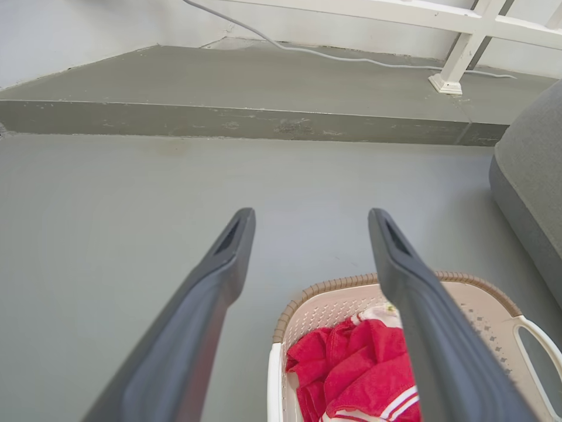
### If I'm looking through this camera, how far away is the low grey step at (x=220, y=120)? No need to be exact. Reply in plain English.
The picture puts the low grey step at (x=220, y=120) at a depth of 0.57 m.

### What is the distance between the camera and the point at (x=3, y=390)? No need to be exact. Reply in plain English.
The point at (x=3, y=390) appears at a camera distance of 0.32 m.

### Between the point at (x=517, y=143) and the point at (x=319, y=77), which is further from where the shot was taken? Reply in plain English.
Measured from the camera, the farther of the point at (x=319, y=77) and the point at (x=517, y=143) is the point at (x=319, y=77).

